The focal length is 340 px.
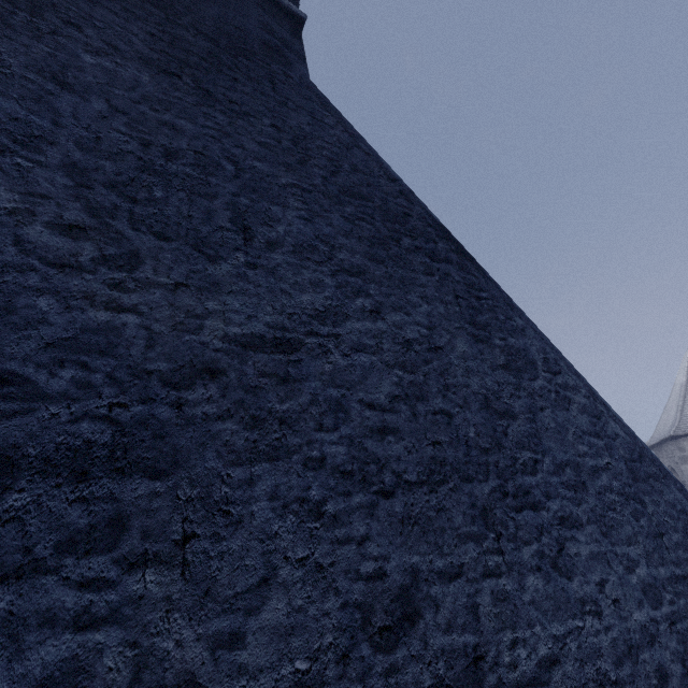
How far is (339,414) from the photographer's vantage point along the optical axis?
214 cm

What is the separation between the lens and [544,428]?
290 centimetres

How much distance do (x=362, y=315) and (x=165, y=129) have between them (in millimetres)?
1942

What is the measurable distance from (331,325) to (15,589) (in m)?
1.90

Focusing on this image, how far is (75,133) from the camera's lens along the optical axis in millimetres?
2111

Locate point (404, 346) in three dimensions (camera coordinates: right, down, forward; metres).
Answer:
(0.46, 0.02, 2.61)

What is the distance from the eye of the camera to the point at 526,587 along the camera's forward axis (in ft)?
7.18

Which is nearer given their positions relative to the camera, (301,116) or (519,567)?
(519,567)

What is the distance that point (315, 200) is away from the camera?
2865 millimetres

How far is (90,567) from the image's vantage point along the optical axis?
138 centimetres

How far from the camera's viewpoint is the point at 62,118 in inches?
83.0

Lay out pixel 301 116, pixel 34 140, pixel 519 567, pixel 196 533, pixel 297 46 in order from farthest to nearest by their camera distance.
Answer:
1. pixel 297 46
2. pixel 301 116
3. pixel 519 567
4. pixel 34 140
5. pixel 196 533

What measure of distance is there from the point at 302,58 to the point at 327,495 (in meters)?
4.53

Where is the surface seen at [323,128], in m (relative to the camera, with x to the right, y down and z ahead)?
(-0.20, -2.10, 3.34)

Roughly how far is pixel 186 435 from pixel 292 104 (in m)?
3.18

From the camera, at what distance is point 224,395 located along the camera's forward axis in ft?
6.20

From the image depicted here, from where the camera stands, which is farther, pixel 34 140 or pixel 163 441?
pixel 34 140

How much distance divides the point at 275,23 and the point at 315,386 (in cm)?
425

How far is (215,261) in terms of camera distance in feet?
7.27

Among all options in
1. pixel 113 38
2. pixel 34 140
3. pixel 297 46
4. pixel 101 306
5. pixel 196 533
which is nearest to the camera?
pixel 196 533

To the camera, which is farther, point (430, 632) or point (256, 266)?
point (256, 266)

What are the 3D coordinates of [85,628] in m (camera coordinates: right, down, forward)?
(-0.98, 1.08, 1.31)

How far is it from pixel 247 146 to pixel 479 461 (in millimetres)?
3020
